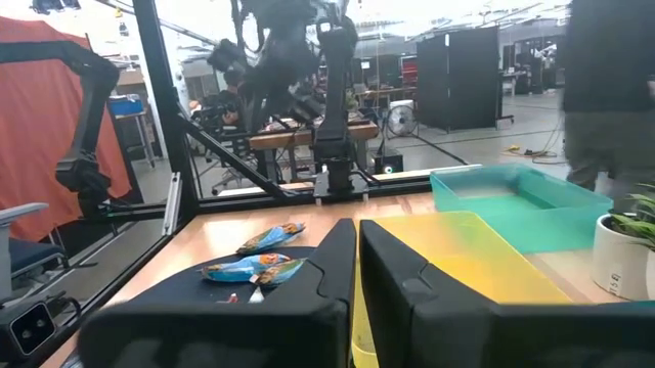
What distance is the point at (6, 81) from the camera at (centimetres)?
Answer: Approximately 202.2 centimetres.
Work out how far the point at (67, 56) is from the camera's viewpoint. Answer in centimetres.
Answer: Approximately 77.2 centimetres.
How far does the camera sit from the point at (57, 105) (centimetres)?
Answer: Approximately 236.9 centimetres.
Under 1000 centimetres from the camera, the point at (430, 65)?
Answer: Yes.
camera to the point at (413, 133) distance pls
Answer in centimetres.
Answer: Approximately 568.7 centimetres.
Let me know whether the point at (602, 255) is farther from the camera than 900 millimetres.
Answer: No.
